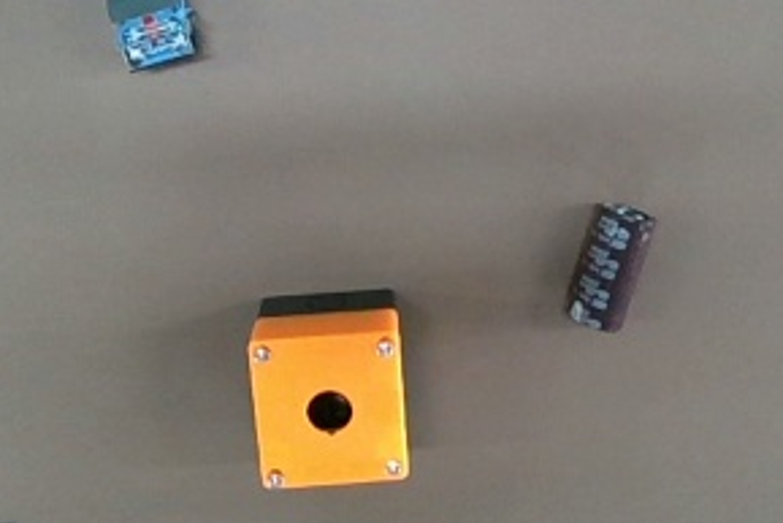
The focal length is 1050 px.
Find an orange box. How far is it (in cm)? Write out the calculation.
Position in the image: (326, 350)
Opposite edges: (320, 294), (333, 483)
Size in pixels = sqrt((333 - 320)**2 + (483 - 294)**2) = 189 px
Actual size ~ 9.5 cm
Distance = focal length * actual size / size in pixels = 1050 * 9.5 / 189 = 52.8 cm
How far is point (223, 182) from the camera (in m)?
0.536
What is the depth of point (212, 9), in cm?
51.5
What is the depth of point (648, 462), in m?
0.584
